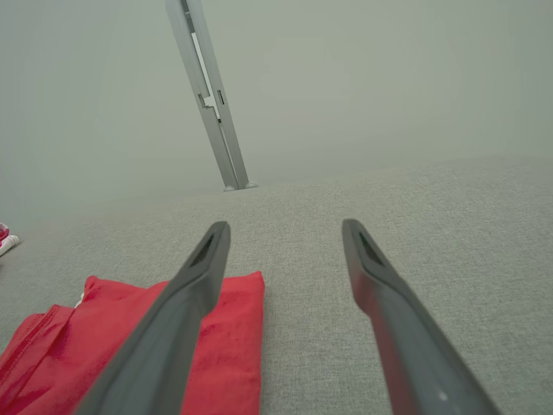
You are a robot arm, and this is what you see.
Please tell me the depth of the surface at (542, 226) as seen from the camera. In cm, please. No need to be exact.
27 cm, roughly.
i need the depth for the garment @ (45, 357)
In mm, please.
Estimated at 204 mm.
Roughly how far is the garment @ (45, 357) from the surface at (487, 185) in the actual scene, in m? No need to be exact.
Somewhere around 0.48 m.
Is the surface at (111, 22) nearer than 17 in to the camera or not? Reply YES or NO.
NO
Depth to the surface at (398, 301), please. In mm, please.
74 mm, roughly.
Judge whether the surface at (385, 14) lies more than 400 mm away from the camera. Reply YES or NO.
YES
